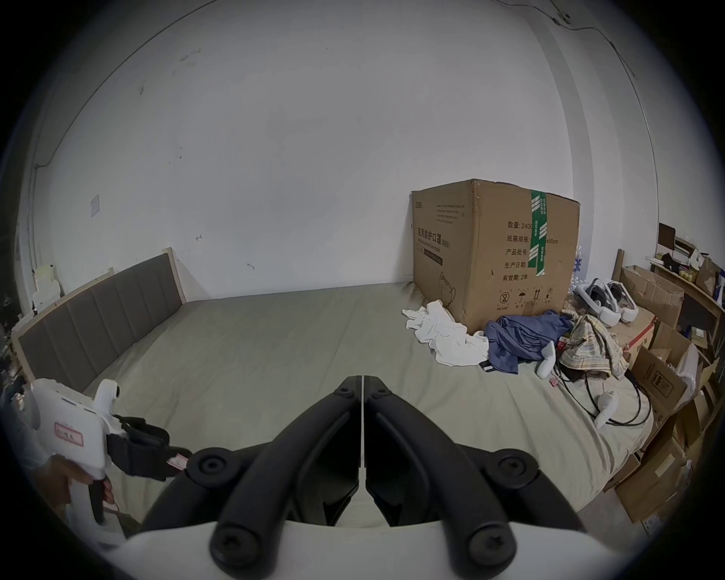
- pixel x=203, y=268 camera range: 110.3 centimetres
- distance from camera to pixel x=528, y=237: 52.8 centimetres
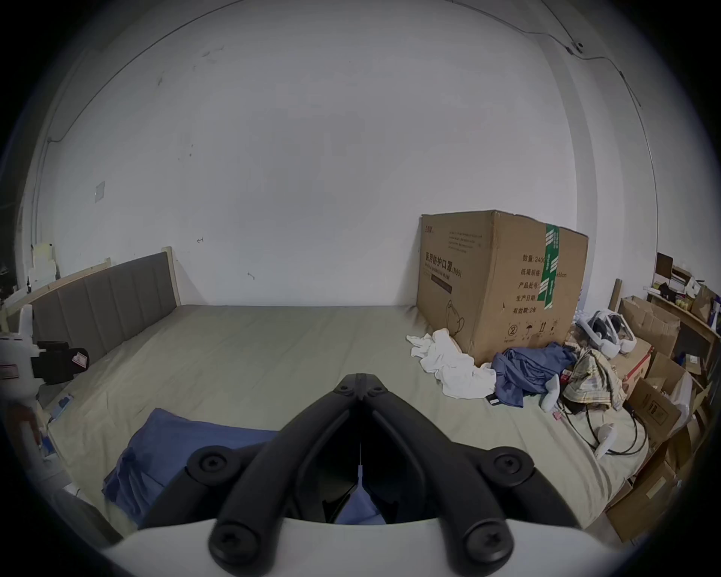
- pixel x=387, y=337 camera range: 81.9 centimetres
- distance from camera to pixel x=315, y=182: 97.6 centimetres
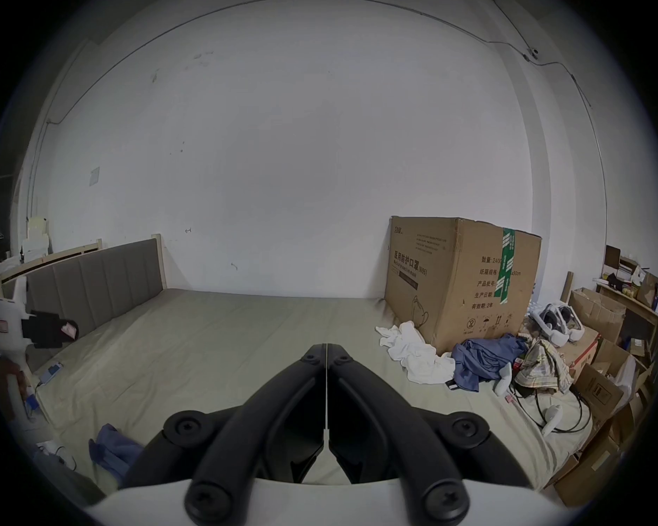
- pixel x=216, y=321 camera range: 78.1 centimetres
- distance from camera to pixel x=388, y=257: 114.8 centimetres
